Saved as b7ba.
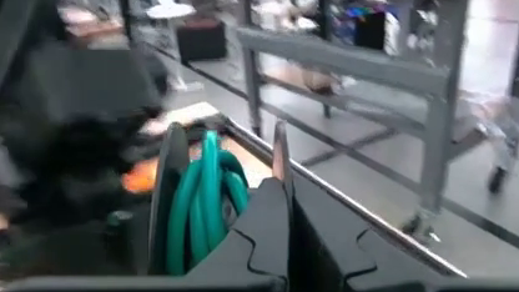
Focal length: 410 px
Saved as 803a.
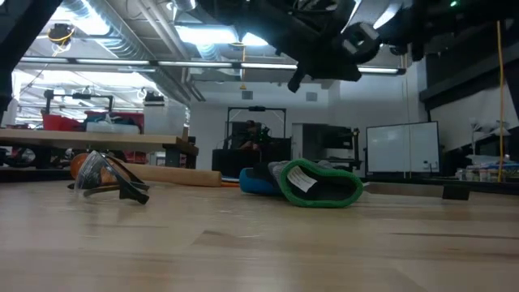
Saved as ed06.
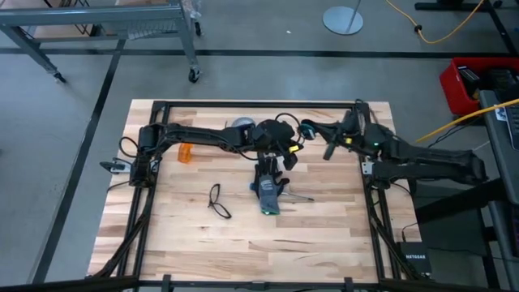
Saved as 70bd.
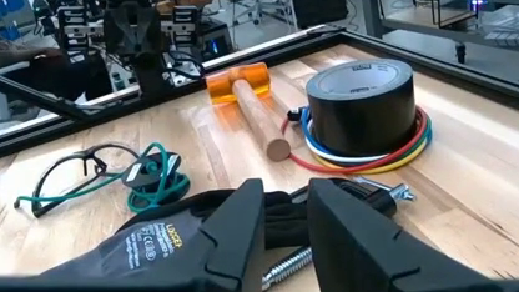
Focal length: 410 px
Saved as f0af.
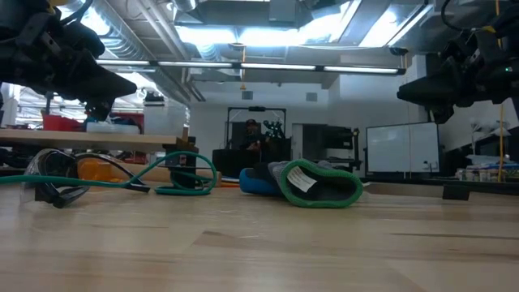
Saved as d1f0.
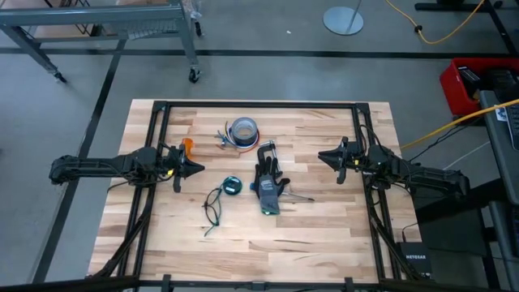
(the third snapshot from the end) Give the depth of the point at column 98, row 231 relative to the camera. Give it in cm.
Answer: 42 centimeters
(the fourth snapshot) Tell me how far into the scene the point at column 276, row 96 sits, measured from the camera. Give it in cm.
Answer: 62 centimeters
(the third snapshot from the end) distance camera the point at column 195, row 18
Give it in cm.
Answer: 57 centimeters
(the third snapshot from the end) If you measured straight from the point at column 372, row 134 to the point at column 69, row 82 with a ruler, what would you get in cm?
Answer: 219 centimeters
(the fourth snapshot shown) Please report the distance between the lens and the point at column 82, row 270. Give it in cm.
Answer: 31 centimeters
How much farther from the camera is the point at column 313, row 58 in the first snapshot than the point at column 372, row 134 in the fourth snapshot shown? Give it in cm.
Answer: 141 centimeters
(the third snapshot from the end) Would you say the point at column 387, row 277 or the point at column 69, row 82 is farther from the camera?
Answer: the point at column 69, row 82
